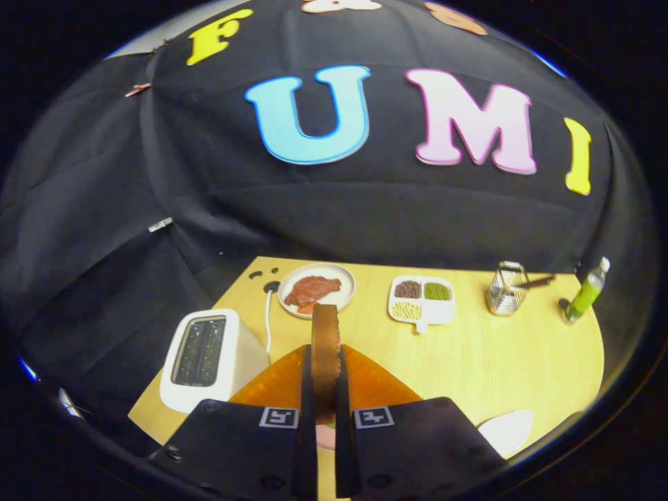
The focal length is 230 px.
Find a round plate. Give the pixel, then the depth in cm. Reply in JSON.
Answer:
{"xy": [346, 279], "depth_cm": 59.8}

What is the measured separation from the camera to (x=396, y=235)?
0.619 meters

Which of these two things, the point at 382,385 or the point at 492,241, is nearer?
the point at 382,385

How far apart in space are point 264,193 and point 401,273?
18.78 inches

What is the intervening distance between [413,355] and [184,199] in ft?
3.027

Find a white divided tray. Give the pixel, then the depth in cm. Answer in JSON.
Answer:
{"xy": [422, 316], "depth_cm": 45.0}

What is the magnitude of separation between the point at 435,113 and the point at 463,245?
41.3 cm

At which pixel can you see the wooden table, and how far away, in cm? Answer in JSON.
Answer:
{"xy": [502, 354], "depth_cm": 32.0}

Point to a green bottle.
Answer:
(586, 292)

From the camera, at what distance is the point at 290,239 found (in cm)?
73.7

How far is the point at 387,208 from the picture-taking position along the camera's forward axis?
0.577 metres

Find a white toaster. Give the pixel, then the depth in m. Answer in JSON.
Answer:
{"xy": [210, 358], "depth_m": 0.248}

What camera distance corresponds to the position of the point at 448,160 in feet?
1.481

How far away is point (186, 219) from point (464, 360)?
100.1 centimetres

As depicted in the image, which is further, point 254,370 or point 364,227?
point 364,227

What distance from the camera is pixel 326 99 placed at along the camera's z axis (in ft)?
1.411

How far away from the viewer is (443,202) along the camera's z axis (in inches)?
20.52

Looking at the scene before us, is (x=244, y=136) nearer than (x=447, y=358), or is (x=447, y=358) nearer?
(x=447, y=358)

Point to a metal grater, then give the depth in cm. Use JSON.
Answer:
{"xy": [507, 289], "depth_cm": 38.1}

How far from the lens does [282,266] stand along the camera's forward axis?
0.729 metres

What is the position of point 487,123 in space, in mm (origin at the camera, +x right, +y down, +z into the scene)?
(360, -346, 357)

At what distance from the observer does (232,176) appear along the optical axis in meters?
0.632

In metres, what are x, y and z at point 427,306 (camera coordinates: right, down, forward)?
(0.211, 0.142, 0.468)
